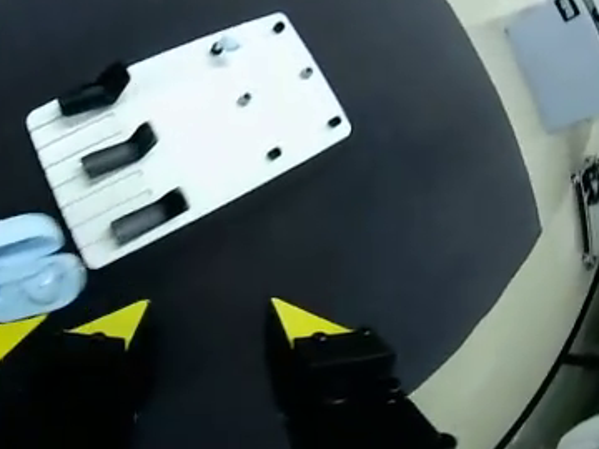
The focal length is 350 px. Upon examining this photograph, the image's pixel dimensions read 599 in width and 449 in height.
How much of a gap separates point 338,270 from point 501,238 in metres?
0.313

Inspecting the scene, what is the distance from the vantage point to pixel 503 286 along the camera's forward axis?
0.494 metres

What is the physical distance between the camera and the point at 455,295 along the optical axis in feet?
1.442

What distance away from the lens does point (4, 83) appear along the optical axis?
228 millimetres

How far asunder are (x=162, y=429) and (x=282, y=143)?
1.003ft

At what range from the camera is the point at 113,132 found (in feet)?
0.893

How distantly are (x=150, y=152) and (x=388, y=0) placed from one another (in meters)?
0.409

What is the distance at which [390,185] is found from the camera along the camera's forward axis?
39.9 centimetres

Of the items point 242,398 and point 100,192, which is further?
point 242,398

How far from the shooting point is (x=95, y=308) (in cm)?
26.2

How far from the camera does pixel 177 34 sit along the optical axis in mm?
305

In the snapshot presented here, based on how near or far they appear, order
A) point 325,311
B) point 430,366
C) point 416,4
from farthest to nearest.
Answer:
point 416,4, point 430,366, point 325,311

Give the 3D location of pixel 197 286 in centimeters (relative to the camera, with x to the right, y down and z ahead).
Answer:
(-8.9, 5.7, 30.1)

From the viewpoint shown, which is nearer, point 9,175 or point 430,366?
point 9,175

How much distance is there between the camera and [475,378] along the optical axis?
1049 millimetres

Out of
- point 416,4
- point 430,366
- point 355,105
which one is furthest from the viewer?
point 416,4

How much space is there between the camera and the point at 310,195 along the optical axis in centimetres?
35.3

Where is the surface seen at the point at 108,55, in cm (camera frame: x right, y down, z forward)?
(-17.9, -16.3, 27.5)

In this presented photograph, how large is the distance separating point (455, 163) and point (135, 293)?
16.67 inches

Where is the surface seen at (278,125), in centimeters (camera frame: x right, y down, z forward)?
(-1.9, -9.8, 34.1)

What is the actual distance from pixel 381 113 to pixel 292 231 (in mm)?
185

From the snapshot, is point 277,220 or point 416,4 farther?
point 416,4

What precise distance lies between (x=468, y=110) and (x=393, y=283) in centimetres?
29.5
